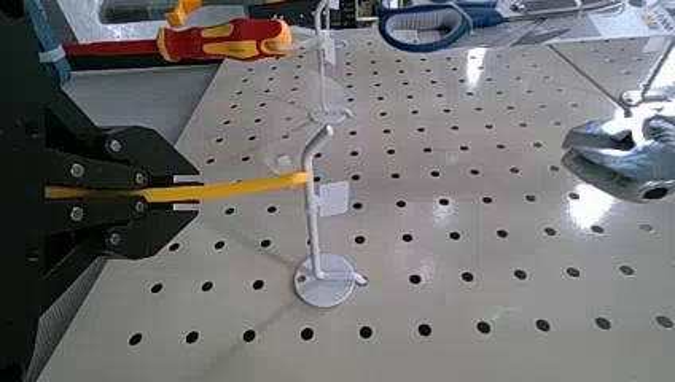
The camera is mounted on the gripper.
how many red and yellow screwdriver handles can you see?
there's one red and yellow screwdriver handle.
the point at 169,260 or the white hook seen at 314,207 nearer to camera
the white hook seen at 314,207
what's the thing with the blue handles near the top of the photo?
it's a pair of scissors.
For the point at 637,18 and the point at 629,226, which is farther from the camera?
the point at 637,18
I want to know how far the point at 268,344 is from the camera.
17 cm
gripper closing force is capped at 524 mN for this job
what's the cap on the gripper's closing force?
524 mN
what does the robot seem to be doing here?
hanging or removing a yellow strip on a pegboard hook
Does the point at 449,223 lie farther from the camera than the point at 386,80?
no
